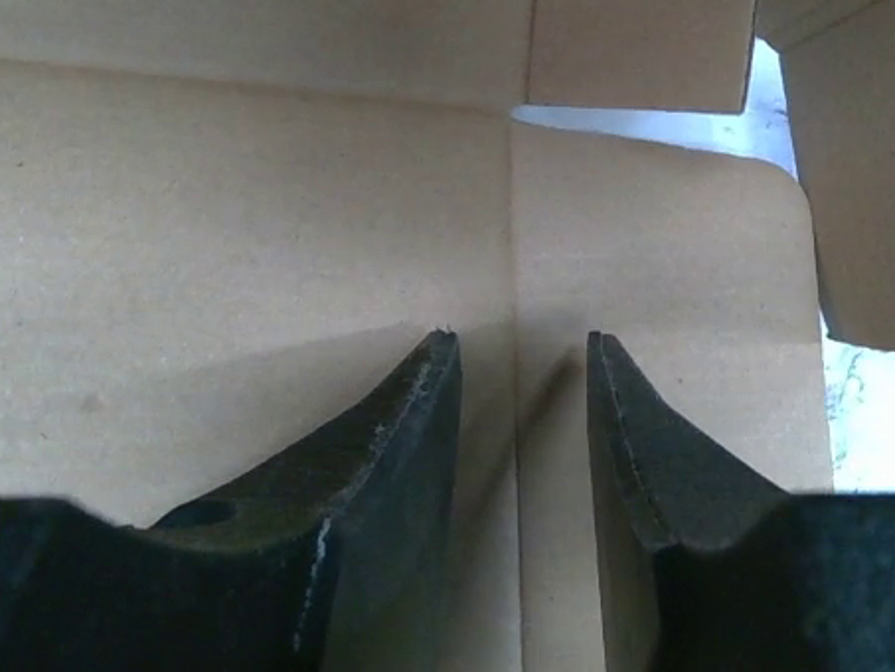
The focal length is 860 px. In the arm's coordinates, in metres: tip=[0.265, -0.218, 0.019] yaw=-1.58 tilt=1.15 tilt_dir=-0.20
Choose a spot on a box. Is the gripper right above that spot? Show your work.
Box: at (157, 6)
Going straight down, the gripper lands at: (514, 353)
Error right in the image ≈ -0.063 m
Error up in the image ≈ 0.053 m
Image right, in the arm's axes = (cos(yaw), sin(yaw)) = (cos(-1.58), sin(-1.58)) = (-0.009, -1.000)
Image up, in the arm's axes = (-sin(yaw), cos(yaw)) = (1.000, -0.009)
Move = error right * image right + error up * image up = -0.063 * (-0.009, -1.000) + 0.053 * (1.000, -0.009) = (0.054, 0.063) m
New position = tip + move = (0.265, -0.218) + (0.054, 0.063) = (0.319, -0.155) m
Length of the move = sqrt(0.054^2 + 0.063^2) = 0.083 m
Lined up (within 0.02 m)? 0.083 >= 0.02, so no
